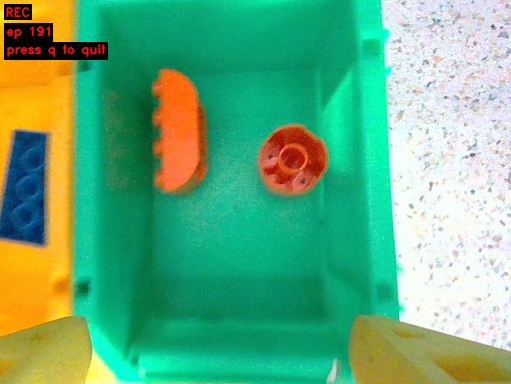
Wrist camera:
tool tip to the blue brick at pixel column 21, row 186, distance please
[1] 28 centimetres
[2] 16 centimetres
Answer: 2
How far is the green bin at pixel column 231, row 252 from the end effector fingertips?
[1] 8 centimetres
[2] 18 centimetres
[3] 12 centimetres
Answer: 3
